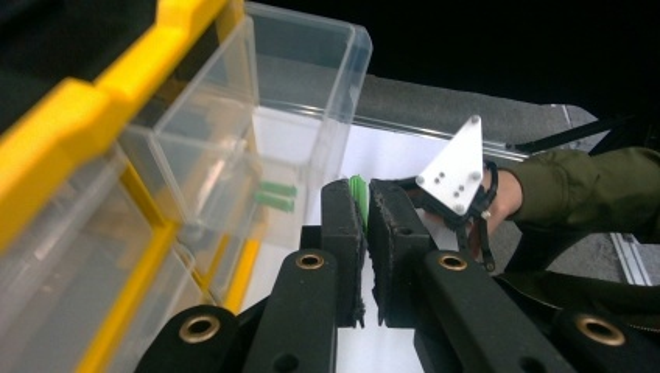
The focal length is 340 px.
From the camera, how far is point [105, 59]?
Answer:
Roughly 141 mm from the viewpoint.
From where this photo was taken, how far away is point [154, 305]?
Answer:
191 mm.
How far away does point [24, 286] sit from the point where this was shot?
Answer:
Its depth is about 105 mm.
Which one is deeper in the image, point [525, 179] or point [235, 190]?
Answer:
Point [525, 179] sits farther back.
How far away from the viewer does point [156, 328] sit?
Answer:
Point [156, 328] sits about 191 mm away.
how far away is point [69, 310] from the camera in this shot
Answer:
Roughly 140 mm.
